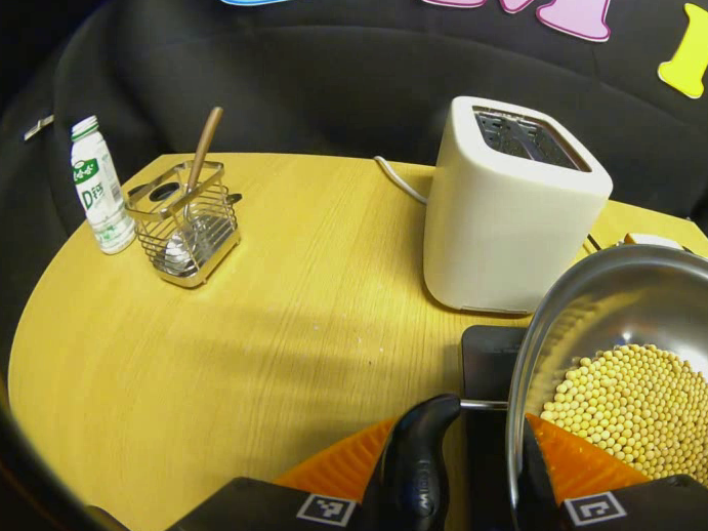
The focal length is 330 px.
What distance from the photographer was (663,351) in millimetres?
149

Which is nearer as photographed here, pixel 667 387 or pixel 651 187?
pixel 667 387

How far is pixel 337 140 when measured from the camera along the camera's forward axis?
61.1 cm

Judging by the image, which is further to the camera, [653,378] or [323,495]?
[653,378]

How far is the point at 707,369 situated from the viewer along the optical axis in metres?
0.125

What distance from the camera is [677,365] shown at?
13.7 centimetres

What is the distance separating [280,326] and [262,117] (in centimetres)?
49.9

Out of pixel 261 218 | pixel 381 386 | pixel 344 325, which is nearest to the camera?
pixel 381 386

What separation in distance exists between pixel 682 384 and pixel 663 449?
62mm

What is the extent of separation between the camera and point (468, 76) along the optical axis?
47.5 centimetres

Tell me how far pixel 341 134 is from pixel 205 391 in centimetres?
54.2

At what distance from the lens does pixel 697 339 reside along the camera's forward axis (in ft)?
0.446

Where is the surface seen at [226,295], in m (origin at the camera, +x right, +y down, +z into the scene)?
(-0.132, 0.032, 0.318)

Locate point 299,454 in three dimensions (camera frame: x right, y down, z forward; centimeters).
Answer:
(-5.3, 15.0, 20.4)

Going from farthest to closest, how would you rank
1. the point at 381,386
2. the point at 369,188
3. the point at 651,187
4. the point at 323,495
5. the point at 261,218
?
1. the point at 651,187
2. the point at 369,188
3. the point at 261,218
4. the point at 381,386
5. the point at 323,495

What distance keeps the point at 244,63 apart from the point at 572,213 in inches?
24.84

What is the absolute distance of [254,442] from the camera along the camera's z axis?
0.691ft

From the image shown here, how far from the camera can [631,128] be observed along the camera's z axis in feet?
1.467

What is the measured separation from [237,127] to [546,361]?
26.94 inches

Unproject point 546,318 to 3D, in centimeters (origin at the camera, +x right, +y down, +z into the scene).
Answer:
(7.9, 2.6, 12.0)

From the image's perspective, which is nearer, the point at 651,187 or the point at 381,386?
the point at 381,386

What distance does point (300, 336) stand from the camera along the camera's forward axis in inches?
11.13

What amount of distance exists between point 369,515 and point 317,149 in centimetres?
66.1
